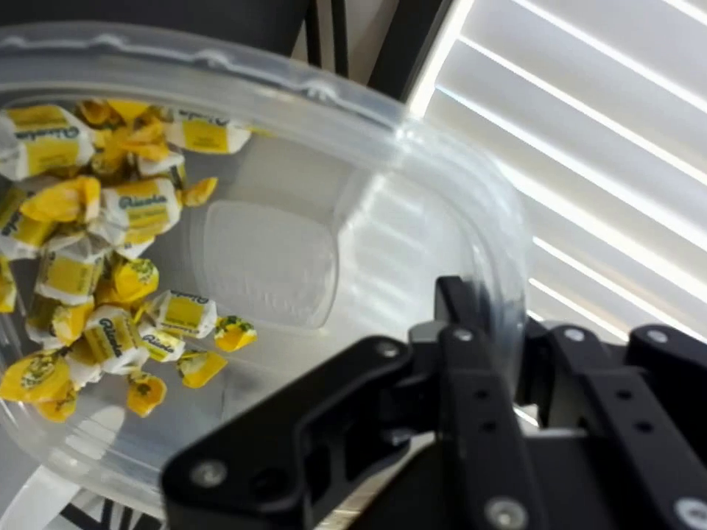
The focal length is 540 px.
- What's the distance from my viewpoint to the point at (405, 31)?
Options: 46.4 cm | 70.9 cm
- 70.9 cm
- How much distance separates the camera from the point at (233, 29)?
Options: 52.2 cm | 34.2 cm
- 52.2 cm
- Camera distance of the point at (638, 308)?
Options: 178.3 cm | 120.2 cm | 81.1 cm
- 81.1 cm
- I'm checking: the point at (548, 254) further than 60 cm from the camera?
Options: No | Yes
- Yes
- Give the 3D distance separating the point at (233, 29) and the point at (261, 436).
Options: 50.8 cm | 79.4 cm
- 50.8 cm
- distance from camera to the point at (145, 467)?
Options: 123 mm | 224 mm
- 224 mm
